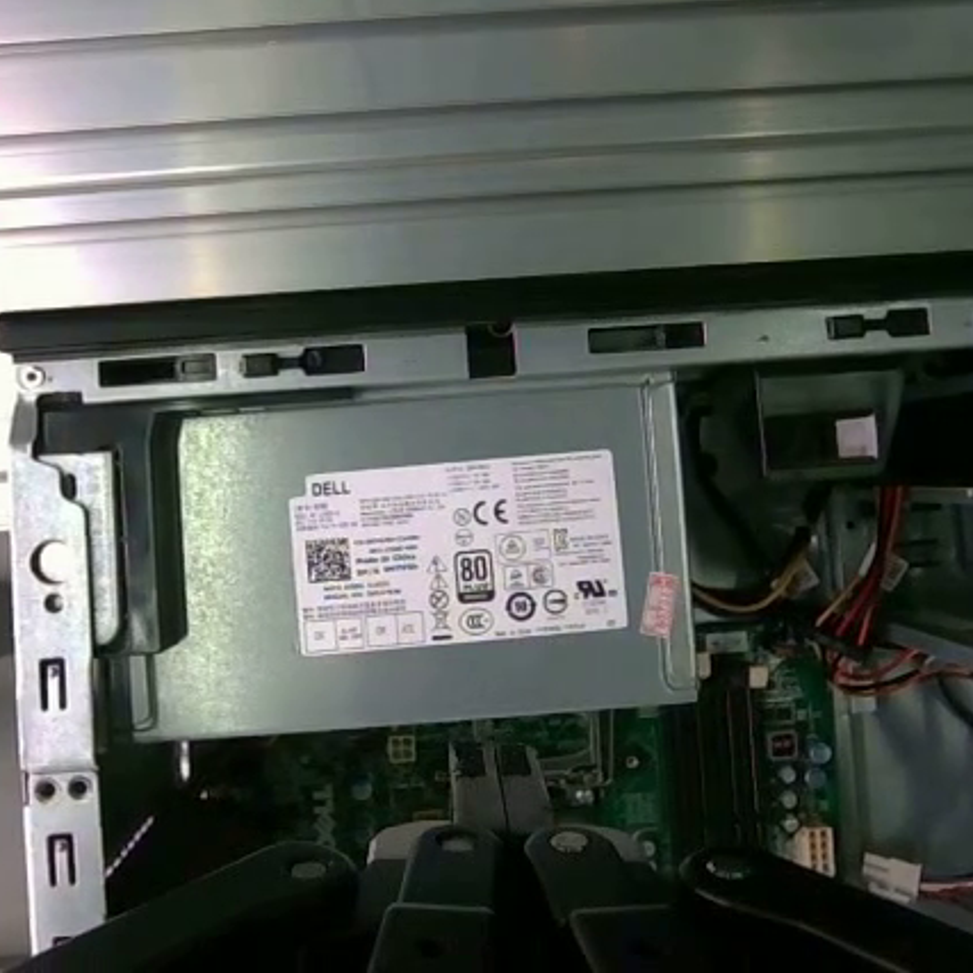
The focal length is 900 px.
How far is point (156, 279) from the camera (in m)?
0.38
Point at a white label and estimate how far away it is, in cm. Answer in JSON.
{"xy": [472, 550], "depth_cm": 21.3}
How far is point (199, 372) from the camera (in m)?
0.20
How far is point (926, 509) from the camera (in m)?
0.36
